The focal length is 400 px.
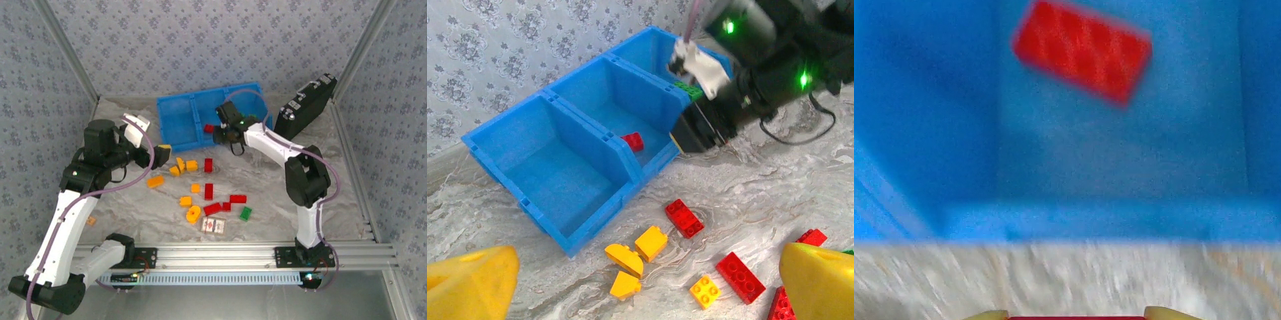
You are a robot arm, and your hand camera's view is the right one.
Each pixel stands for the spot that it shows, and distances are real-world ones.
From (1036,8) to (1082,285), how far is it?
14.0 centimetres

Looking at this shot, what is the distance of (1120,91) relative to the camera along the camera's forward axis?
189mm

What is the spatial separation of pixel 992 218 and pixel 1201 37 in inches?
5.33

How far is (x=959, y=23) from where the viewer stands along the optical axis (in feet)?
0.580

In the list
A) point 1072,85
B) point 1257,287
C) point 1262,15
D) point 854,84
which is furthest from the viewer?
point 1072,85

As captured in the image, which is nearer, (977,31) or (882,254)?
(977,31)

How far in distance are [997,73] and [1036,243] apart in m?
0.094

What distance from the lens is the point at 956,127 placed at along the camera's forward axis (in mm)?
170

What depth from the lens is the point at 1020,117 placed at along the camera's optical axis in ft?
0.697

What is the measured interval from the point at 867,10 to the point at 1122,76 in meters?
0.109

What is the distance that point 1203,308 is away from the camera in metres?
0.182

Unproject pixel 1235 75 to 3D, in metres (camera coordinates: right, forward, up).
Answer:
(0.081, 0.191, 0.041)

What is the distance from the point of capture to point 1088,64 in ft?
0.628

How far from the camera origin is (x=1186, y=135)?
0.633 ft

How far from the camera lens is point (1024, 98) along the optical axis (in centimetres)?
21.4

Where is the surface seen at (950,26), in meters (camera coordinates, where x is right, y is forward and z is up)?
(-0.049, 0.169, 0.056)

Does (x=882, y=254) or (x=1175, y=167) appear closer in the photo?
(x=1175, y=167)

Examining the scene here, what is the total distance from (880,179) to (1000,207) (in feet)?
0.149

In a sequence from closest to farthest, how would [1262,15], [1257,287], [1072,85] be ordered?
[1262,15], [1257,287], [1072,85]

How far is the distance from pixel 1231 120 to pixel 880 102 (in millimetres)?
151

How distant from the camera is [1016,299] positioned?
20.2 centimetres

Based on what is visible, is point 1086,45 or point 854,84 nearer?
point 854,84

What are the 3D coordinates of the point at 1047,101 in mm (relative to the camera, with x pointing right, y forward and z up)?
(-11, 211, 31)
